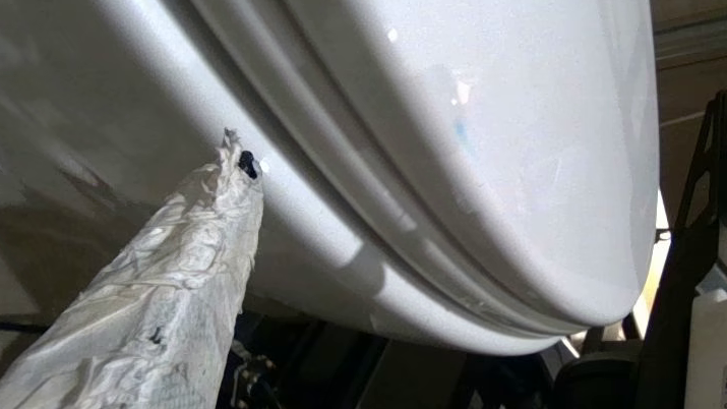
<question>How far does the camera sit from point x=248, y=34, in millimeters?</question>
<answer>Somewhere near 129 mm.</answer>
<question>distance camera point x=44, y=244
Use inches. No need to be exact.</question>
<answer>Roughly 21 in from the viewpoint.</answer>
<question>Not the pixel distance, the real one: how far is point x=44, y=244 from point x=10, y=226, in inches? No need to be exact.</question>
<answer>The distance is about 1 in.</answer>
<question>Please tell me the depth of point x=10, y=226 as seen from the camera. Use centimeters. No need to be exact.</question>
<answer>Around 52 cm.</answer>
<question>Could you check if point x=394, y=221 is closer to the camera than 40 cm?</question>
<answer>yes</answer>
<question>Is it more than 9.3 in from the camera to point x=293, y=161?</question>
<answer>no</answer>
